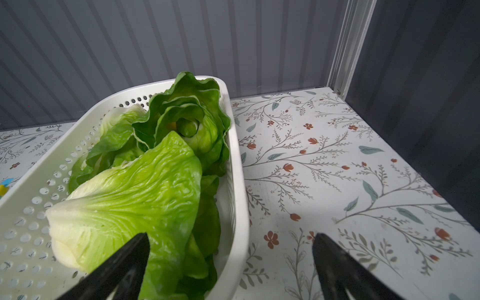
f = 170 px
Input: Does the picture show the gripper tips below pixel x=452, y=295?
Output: no
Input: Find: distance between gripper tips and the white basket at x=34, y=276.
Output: 0.226 m
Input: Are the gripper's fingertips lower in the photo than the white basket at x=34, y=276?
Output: no
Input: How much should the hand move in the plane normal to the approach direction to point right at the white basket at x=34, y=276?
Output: 0.202 m to the left, 0.098 m down
